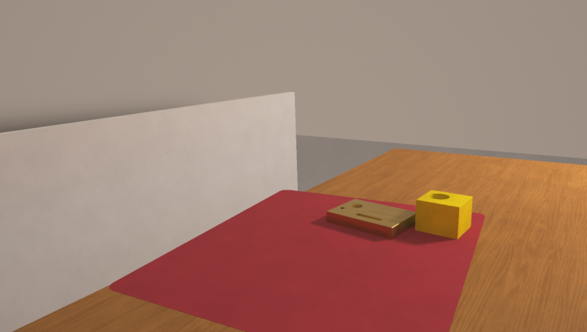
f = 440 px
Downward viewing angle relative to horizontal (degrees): 14
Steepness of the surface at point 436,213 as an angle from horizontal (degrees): 90
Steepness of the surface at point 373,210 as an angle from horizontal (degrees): 0
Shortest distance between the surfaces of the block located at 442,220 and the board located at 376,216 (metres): 0.007
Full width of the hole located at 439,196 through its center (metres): 0.028
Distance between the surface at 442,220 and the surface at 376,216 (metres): 0.092
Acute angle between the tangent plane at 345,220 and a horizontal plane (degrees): 89
